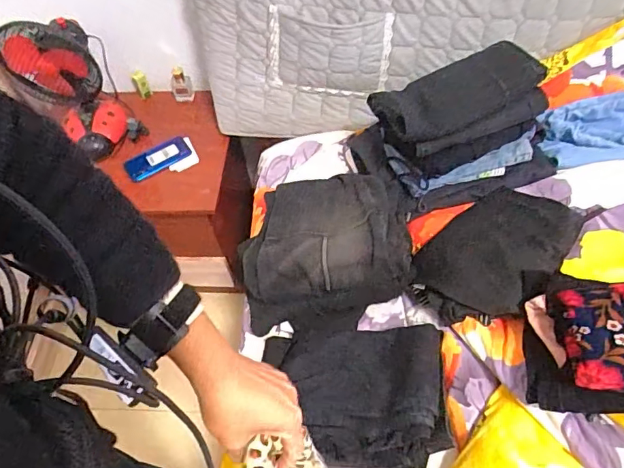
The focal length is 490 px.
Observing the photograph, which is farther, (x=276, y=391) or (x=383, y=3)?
(x=383, y=3)

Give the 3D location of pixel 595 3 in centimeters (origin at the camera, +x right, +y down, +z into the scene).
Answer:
(52.9, -43.0, 91.0)

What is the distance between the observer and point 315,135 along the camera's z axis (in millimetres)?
1146

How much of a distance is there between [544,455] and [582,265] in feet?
0.950

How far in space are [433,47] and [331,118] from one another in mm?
266

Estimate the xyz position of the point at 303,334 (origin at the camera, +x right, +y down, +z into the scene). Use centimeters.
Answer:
(-1.6, 18.3, 88.7)

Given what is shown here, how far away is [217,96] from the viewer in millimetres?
1113

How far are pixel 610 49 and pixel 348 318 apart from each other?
71.3 cm

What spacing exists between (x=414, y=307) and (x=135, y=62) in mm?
901

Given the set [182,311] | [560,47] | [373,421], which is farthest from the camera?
[560,47]

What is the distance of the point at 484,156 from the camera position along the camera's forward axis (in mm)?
874

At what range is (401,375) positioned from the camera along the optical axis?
0.778 m

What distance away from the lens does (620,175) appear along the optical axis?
0.857 meters

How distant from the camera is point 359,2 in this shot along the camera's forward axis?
0.957 metres

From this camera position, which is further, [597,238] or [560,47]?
[560,47]

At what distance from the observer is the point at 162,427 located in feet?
3.635

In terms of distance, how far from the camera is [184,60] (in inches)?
46.56

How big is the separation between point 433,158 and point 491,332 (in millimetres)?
315

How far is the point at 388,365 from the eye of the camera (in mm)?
798

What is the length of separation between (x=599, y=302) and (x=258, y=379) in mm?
459

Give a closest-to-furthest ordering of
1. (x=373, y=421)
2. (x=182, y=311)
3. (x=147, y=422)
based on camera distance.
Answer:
(x=182, y=311) → (x=373, y=421) → (x=147, y=422)

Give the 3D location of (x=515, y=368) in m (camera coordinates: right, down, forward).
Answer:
(0.306, 0.202, 0.733)

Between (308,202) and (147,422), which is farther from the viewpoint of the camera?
(147,422)
